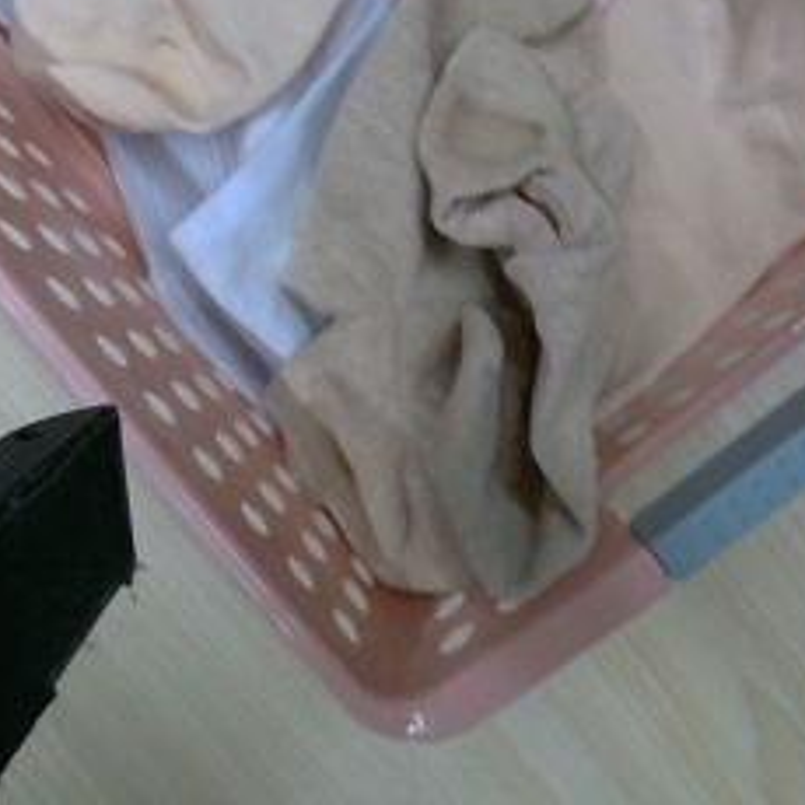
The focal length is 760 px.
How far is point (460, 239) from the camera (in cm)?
18.3
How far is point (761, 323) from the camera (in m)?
0.192
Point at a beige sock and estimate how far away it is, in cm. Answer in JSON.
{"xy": [159, 43], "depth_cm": 19.2}
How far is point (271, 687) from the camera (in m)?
0.235
